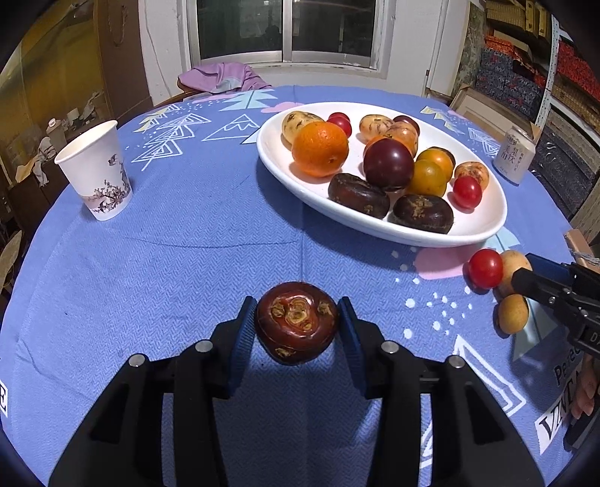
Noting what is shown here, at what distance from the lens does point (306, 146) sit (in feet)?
0.529

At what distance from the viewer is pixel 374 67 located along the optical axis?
3.433 ft

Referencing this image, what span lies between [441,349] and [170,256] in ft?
0.620

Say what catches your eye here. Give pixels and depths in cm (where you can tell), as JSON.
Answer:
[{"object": "white oval plate", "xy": [483, 228]}, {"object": "dark red-brown fruit", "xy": [297, 323], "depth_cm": 10.0}, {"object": "purple cloth", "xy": [221, 76], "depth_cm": 75.5}, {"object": "paper cup", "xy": [98, 175]}]

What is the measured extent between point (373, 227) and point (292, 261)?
2.18 inches

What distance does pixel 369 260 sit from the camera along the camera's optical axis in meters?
0.149

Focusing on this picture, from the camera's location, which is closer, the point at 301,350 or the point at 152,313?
the point at 301,350

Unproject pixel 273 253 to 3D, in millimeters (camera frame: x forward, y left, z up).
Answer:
(151, 15, -4)

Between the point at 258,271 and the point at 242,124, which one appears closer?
the point at 258,271

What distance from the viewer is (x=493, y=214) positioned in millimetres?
146

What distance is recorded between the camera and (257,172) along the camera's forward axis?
8.28 inches

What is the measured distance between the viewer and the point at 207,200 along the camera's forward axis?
185 millimetres

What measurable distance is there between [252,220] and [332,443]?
153 millimetres

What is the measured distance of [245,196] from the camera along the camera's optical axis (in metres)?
0.187

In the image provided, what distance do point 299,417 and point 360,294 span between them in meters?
0.079

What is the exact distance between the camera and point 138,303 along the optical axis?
12.2 centimetres

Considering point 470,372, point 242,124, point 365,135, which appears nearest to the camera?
point 470,372

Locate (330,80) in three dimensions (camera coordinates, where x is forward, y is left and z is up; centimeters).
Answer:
(104.9, -19.2, 94.3)
